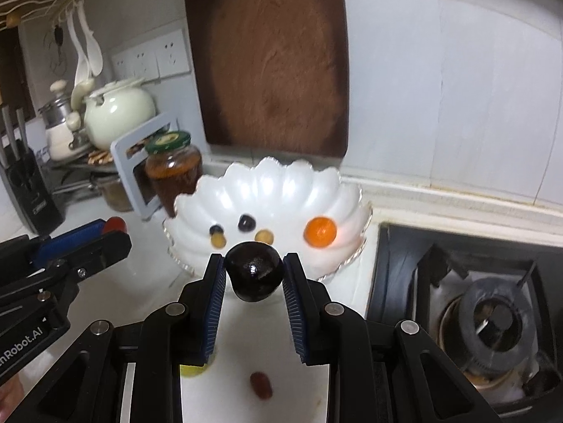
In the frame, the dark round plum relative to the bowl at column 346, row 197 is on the left.
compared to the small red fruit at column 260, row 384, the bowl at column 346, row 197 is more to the right in this shot.
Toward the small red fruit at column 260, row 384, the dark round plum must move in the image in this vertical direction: down.
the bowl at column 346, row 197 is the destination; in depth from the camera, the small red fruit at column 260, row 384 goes farther
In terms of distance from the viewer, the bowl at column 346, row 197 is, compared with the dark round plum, farther.
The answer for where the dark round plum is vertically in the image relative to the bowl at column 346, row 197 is down.
